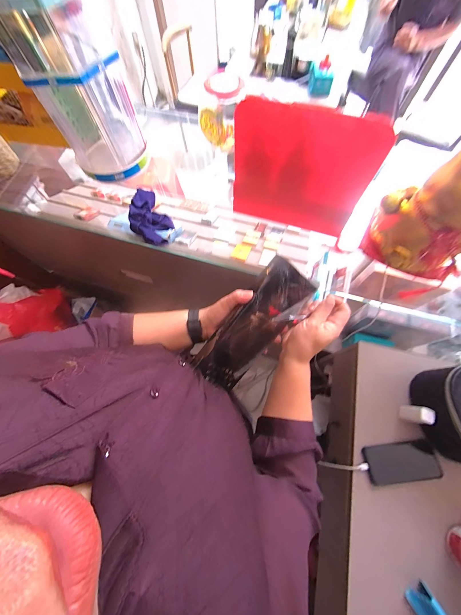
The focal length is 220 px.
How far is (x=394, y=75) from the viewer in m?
1.597

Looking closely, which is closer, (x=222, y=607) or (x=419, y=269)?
(x=222, y=607)

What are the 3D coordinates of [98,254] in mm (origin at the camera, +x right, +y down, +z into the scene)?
(-673, -271, 1131)

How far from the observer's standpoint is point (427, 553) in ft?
1.625

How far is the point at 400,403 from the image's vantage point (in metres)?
0.580

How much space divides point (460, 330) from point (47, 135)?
1.605m

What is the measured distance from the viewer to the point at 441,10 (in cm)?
140.0

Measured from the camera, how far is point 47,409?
189 mm

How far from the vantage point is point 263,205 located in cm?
54.0

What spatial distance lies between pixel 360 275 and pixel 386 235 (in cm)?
45.4

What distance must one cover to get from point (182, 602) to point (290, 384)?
10.07 inches

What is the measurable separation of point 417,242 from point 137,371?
1.826 feet

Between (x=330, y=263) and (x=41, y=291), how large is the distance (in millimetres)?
1273

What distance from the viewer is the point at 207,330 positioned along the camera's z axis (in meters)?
0.402

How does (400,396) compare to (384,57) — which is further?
(384,57)

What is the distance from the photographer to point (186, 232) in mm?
868

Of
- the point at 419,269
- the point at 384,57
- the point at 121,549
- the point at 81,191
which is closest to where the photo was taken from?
the point at 121,549

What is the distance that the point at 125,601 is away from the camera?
0.381 feet

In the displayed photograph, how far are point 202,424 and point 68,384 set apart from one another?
14.0 cm

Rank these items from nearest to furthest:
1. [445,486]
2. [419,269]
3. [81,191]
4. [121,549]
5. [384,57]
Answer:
[121,549], [419,269], [445,486], [81,191], [384,57]

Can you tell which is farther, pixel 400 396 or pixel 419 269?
pixel 400 396

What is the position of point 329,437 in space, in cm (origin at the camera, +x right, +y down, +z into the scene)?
(28.1, 36.8, 63.1)

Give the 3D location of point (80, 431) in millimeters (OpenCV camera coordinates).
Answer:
(-124, 102, 183)
